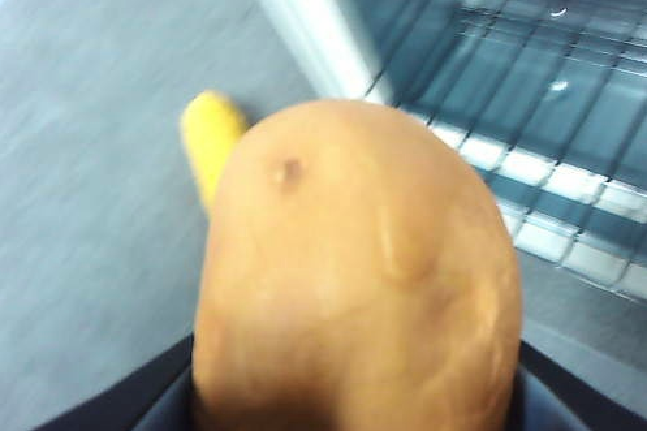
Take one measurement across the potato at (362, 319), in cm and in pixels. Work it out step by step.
Real size ~ 5.5 cm
Opposite edges: (197, 319), (521, 319)
Size in pixels = 521 - 197 = 324 px
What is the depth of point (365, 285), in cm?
8.4
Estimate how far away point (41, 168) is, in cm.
50.7
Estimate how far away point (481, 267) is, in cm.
9.4
